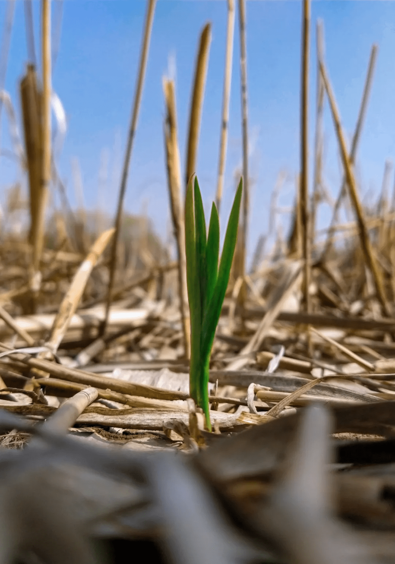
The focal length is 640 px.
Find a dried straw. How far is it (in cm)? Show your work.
Location: (176, 206)
Edge pixels: (165, 79), (188, 357)
Span in pixels = √((188 − 165)² + (357 − 79)²) = 279 px
Physical span ≈ 18.0 cm
Depth = focal length × physical span / span in pixels = 640 × 18.0 / 279 = 41.3 cm
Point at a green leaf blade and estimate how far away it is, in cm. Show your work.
Location: (193, 290)
Edge pixels: (190, 179), (197, 400)
Span in pixels = √((197 − 190)² + (400 − 179)²) = 221 px
Physical span ≈ 8.1 cm
Depth = focal length × physical span / span in pixels = 640 × 8.1 / 221 = 23.5 cm
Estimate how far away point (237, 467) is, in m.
0.166
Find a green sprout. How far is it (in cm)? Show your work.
Location: (205, 284)
Edge pixels: (196, 178), (207, 426)
Span in pixels = √((207 − 196)² + (426 − 178)²) = 248 px
Physical span ≈ 9.1 cm
Depth = focal length × physical span / span in pixels = 640 × 9.1 / 248 = 23.5 cm
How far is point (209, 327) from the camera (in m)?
0.232
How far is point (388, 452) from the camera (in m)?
0.192
